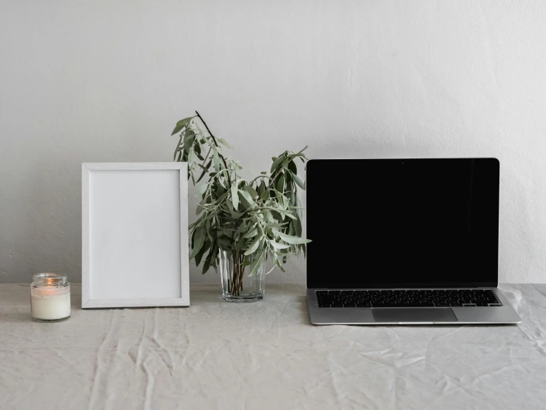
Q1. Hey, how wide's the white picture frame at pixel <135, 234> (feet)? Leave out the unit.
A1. 0.5

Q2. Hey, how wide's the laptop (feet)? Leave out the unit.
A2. 1.0

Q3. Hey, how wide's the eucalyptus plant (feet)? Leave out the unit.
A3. 0.7

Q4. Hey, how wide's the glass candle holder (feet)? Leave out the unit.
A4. 0.2

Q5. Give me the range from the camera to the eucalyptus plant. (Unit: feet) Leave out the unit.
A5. 4.3

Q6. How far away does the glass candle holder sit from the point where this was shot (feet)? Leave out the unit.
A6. 4.1

